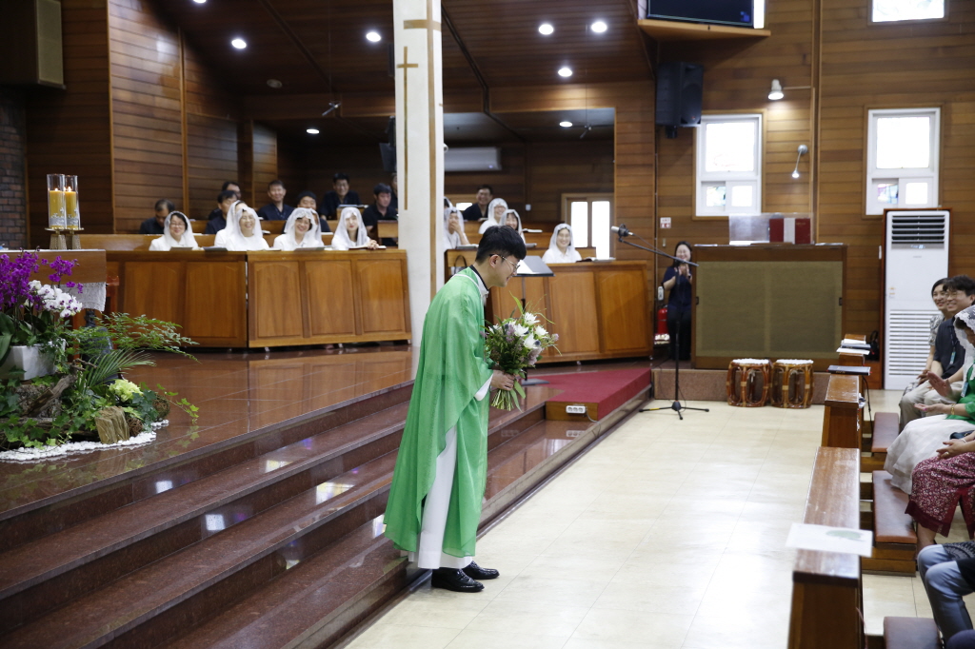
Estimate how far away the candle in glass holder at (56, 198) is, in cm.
544.9
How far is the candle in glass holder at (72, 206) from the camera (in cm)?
549.6
